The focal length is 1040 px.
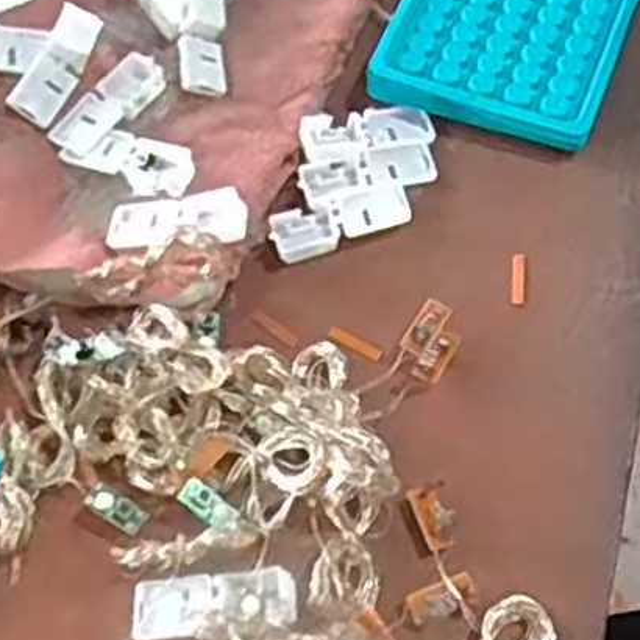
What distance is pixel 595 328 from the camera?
39.3 cm

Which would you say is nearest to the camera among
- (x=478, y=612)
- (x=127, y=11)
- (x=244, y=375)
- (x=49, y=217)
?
(x=478, y=612)

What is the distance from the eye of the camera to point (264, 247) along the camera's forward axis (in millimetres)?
421

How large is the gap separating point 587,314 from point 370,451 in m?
0.106

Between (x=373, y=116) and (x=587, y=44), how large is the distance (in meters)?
0.097

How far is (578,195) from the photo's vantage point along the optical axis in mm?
423

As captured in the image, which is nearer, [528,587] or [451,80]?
[528,587]

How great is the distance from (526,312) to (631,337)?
4.1 cm

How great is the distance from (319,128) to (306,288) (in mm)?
71

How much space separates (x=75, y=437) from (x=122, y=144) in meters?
0.125

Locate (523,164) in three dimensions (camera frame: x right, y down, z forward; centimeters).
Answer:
(8.6, -6.5, 43.4)

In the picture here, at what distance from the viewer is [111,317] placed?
1.393 ft

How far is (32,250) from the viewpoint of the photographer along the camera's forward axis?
417mm

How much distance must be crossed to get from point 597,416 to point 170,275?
0.170 m

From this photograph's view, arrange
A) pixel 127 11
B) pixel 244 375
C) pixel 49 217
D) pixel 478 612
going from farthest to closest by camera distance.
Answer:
1. pixel 127 11
2. pixel 49 217
3. pixel 244 375
4. pixel 478 612

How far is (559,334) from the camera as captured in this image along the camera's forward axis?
39.5 centimetres

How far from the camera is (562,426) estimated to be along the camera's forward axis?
1.219 feet

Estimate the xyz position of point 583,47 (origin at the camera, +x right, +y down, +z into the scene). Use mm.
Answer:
(113, -117, 439)

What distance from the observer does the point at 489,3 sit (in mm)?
453

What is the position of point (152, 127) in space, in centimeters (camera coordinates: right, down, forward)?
(-7.2, -8.3, 45.0)

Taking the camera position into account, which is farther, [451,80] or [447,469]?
[451,80]

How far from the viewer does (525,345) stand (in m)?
0.394

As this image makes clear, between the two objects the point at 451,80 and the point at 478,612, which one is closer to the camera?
the point at 478,612
